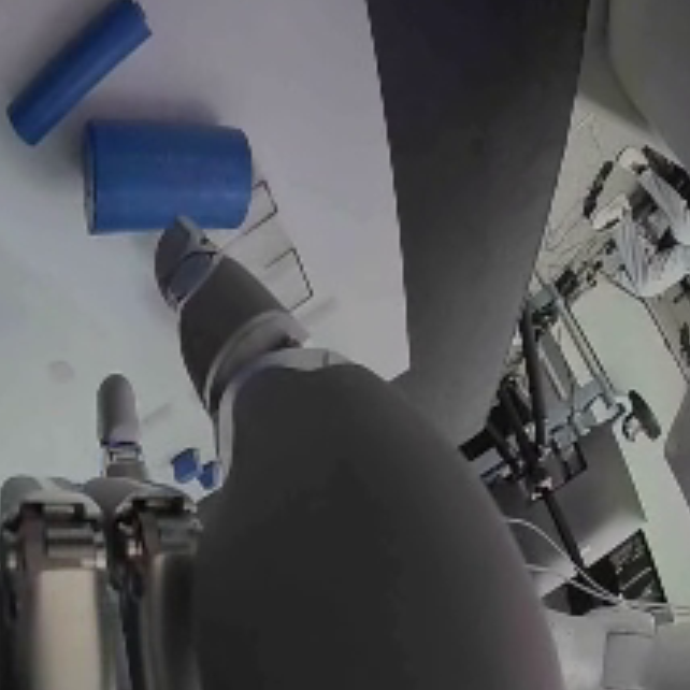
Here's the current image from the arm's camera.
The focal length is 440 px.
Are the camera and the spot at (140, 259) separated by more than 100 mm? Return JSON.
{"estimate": true}
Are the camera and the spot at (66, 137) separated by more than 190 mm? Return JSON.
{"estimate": false}
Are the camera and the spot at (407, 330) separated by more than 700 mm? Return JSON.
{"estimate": false}
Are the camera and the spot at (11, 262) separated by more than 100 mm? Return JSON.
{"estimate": true}
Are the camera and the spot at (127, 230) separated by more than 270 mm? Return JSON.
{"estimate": false}
